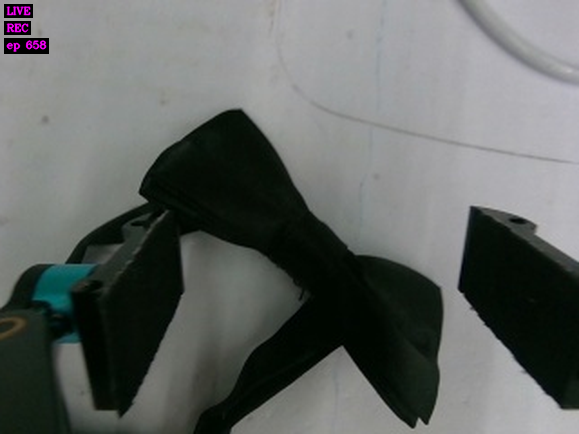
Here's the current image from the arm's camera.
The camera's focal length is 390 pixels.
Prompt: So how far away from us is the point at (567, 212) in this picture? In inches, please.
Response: 5.8

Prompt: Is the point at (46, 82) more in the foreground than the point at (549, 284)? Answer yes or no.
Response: No.

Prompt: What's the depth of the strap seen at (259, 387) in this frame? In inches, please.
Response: 4.5

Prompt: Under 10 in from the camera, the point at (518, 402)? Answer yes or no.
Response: Yes.

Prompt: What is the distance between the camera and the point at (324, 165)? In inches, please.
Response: 5.2

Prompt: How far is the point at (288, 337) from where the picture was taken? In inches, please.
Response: 4.7

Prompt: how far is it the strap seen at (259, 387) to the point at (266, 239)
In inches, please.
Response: 1.7

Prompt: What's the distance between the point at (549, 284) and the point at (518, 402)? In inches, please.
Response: 3.7

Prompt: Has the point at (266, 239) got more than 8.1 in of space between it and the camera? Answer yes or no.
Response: No.

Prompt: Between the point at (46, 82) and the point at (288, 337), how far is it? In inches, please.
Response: 4.2

